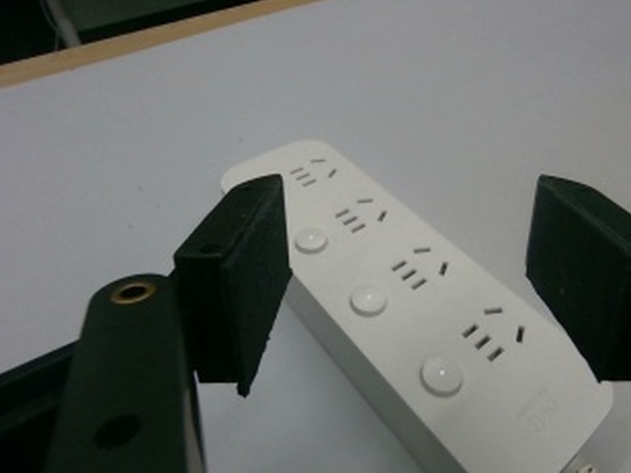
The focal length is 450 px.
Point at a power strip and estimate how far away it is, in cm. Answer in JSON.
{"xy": [470, 375], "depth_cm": 16.1}
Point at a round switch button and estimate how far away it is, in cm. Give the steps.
Position in the image: (441, 371)
Endpoints: (423, 377), (461, 377)
Span in pixels = 461 - 423 = 38 px
Real span ≈ 1.4 cm
Depth = focal length · real span / span in pixels = 450 · 1.4 / 38 = 16.6 cm
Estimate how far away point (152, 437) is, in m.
0.05
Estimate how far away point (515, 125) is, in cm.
34.1
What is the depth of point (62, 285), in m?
0.22
